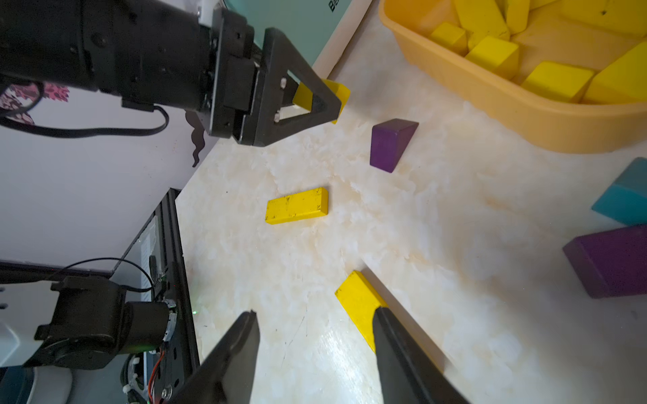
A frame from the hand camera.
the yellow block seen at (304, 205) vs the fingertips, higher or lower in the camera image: Higher
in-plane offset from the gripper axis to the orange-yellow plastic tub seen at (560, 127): 14.6 cm to the right; 6.1 cm up
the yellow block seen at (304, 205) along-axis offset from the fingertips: 17.6 cm
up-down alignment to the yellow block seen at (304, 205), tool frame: 4.5 cm down
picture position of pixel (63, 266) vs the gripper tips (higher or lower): Higher
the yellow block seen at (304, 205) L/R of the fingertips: Left
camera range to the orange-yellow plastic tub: 13.5 cm
